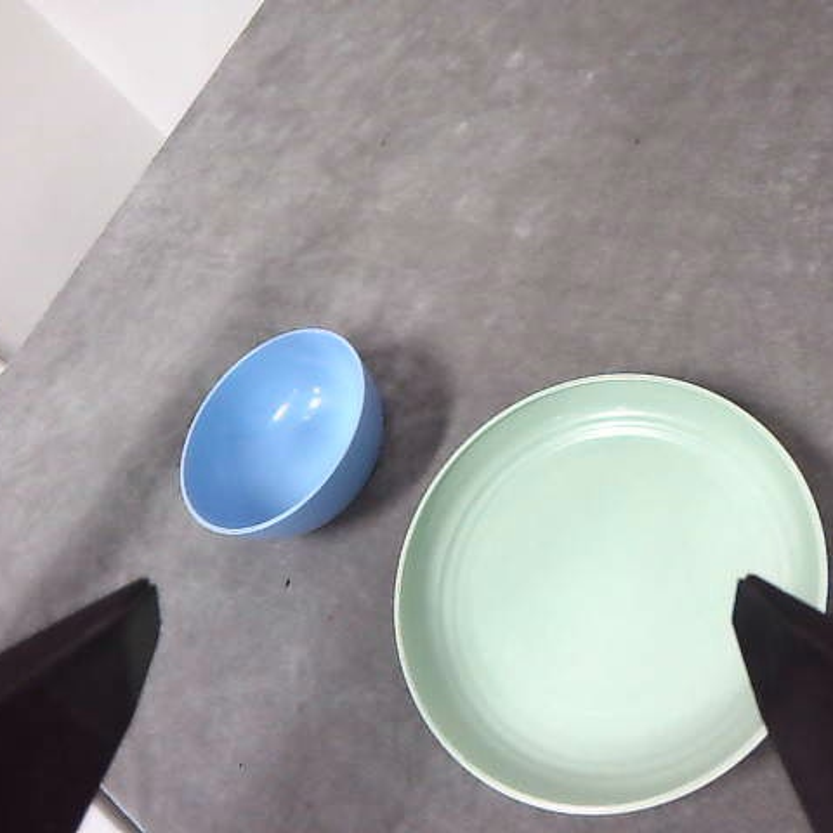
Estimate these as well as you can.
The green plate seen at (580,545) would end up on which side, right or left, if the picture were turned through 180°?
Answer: Left
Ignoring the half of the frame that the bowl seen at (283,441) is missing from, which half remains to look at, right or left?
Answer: Left
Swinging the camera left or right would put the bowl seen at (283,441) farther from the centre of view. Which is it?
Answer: Right
